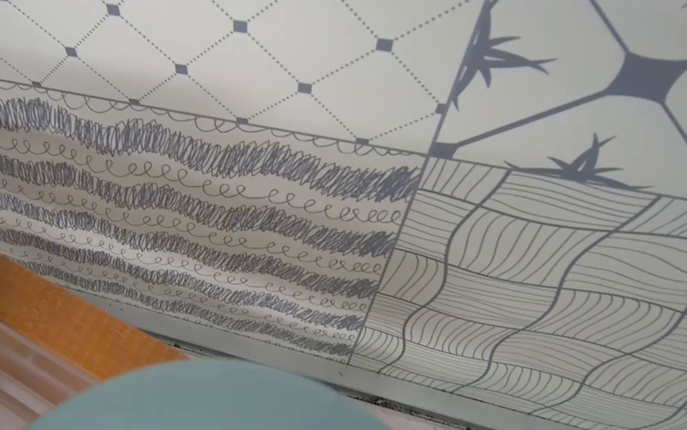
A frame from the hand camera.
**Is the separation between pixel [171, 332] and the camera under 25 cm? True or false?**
False

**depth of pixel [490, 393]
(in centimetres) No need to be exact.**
46 cm

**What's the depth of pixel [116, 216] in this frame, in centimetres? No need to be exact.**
35 cm

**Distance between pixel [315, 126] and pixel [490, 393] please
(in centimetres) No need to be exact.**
31 cm

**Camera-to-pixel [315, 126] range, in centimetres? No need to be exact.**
26 cm

